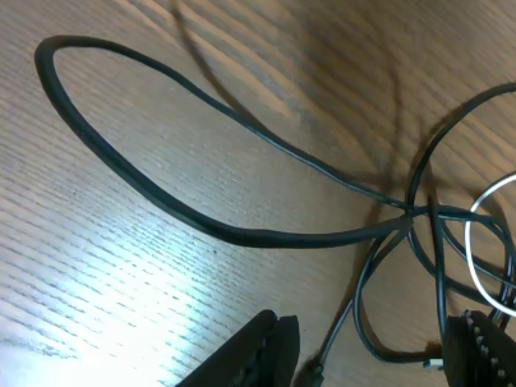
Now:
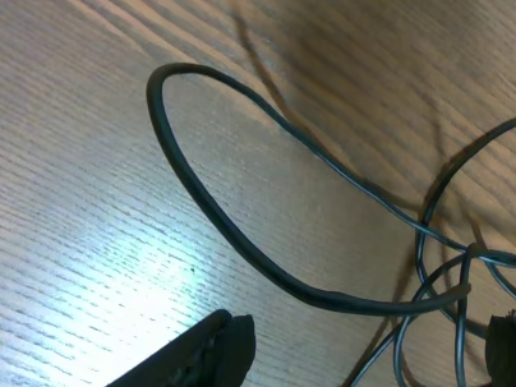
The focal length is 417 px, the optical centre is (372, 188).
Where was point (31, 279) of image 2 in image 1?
[65, 255]
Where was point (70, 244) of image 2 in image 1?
[102, 224]
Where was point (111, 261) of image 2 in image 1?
[139, 241]
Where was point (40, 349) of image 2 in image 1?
[70, 322]
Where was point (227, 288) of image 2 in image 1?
[247, 270]
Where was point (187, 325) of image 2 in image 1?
[208, 305]
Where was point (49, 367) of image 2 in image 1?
[77, 339]
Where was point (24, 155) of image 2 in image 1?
[64, 138]
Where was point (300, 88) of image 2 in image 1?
[321, 83]
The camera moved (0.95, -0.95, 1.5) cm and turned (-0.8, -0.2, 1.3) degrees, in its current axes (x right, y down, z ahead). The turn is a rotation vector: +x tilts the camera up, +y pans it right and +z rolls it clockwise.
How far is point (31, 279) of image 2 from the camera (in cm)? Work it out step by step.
In image 1: (65, 255)
Lens distortion: too large to triangulate
Depth ≈ 21.6 cm
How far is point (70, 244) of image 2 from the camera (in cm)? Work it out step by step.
In image 1: (102, 224)
Lens distortion: small
Without the rotation = (102, 224) rotated by (0.8, 0.2, -1.3) degrees = (105, 224)
Disparity in x = 105 - 70 = 35 px
Pixels from centre = 105 - 372 = -267 px
Depth = (focal length * move right - pixels from centre * move ahead) / disparity = (417 * 0.95 - (-267) * 1.5) / 35 = (396.15 - (-400.5)) / 35 = 796.65 / 35 = 22.8 cm
